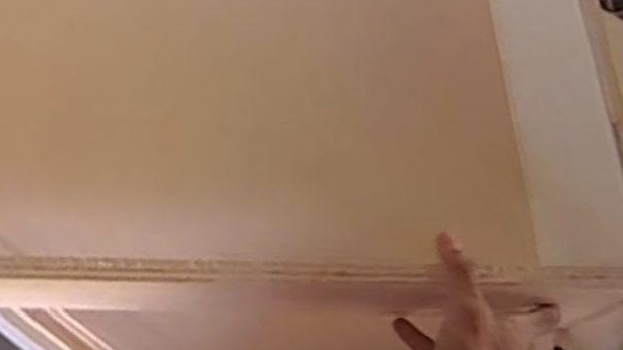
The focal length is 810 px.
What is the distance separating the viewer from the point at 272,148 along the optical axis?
2.864ft

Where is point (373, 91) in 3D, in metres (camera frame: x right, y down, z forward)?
(0.063, -0.089, 0.883)

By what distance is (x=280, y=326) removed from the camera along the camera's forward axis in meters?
0.713

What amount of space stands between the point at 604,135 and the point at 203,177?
37.0 centimetres

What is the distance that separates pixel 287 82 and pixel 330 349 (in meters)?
0.304

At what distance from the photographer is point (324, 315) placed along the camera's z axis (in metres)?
0.708

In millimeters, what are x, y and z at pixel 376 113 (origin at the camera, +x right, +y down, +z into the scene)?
(66, -67, 883)

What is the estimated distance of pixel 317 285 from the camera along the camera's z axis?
60.8cm

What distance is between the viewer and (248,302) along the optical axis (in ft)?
2.346

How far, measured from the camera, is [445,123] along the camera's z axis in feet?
2.869

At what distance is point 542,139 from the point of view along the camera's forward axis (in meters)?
0.785

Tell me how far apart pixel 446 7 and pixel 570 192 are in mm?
263

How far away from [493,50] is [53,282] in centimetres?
52.1

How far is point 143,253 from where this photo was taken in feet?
2.597

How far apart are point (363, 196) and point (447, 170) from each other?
0.088 m

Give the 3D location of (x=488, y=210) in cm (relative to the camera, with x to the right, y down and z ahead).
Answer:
(16.9, 3.3, 85.9)

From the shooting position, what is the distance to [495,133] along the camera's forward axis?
86.0cm

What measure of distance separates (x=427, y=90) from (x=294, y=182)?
0.549ft
